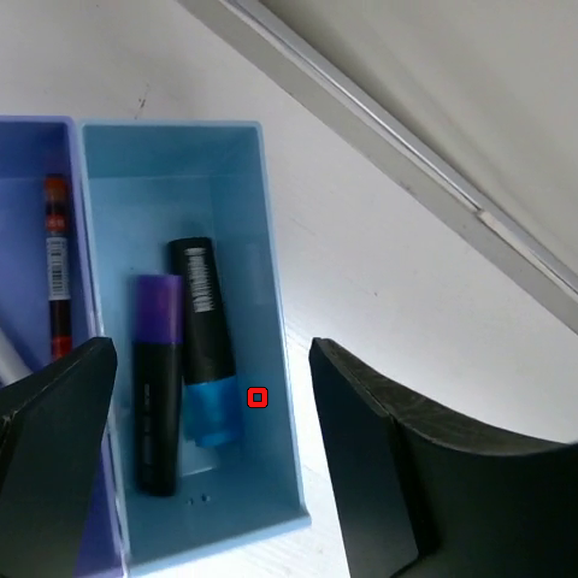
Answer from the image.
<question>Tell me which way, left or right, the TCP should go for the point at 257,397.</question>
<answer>Right.</answer>
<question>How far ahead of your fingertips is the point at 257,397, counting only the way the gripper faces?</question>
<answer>~0.02 m.</answer>
